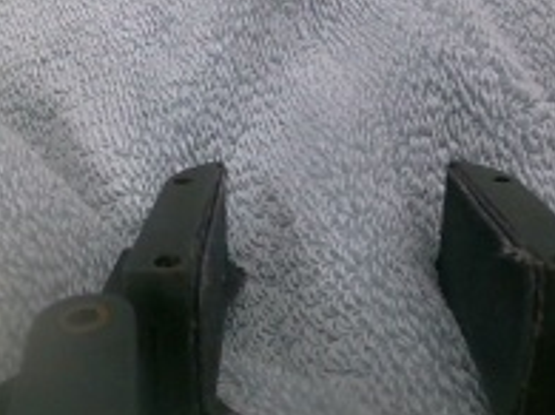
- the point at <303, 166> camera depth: 4.8in
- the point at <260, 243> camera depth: 4.5in
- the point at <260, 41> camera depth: 5.6in
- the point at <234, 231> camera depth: 4.6in
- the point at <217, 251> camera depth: 3.6in
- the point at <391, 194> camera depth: 4.5in
